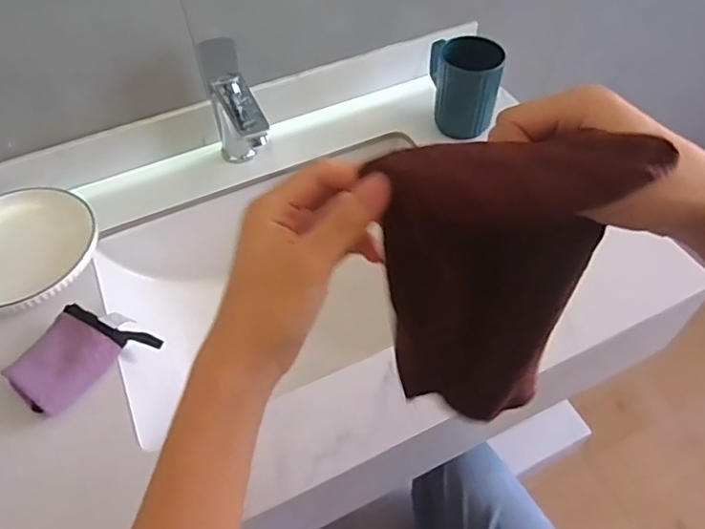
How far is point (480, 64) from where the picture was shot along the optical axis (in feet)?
2.378

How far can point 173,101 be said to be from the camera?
29.65 inches

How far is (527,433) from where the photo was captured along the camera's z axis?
3.327 feet

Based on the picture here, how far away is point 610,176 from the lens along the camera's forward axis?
0.255 meters

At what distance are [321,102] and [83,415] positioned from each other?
1.715 ft

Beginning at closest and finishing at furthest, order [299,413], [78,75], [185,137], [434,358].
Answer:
1. [434,358]
2. [299,413]
3. [78,75]
4. [185,137]

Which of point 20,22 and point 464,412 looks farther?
point 20,22

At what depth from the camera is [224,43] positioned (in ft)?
2.152

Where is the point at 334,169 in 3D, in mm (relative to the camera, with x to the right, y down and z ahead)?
(-9, -50, 291)

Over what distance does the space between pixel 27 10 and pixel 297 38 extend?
358 millimetres

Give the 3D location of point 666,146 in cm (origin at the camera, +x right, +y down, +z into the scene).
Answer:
(14.4, -5.4, 25.4)

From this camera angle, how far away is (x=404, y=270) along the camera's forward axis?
32.0 cm

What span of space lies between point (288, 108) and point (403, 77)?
0.176m

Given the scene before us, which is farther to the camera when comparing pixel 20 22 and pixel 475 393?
pixel 20 22

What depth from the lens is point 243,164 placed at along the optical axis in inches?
29.81

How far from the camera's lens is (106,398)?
1.825ft

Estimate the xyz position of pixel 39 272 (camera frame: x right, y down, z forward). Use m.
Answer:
(-0.350, 0.009, 0.621)

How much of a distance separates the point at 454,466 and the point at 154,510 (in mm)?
533

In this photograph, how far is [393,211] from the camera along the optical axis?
0.286 metres

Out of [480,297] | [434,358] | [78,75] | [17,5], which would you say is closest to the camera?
[480,297]

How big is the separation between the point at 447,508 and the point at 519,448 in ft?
1.090

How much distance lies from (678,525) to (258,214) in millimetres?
1349

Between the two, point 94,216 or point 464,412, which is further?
point 94,216
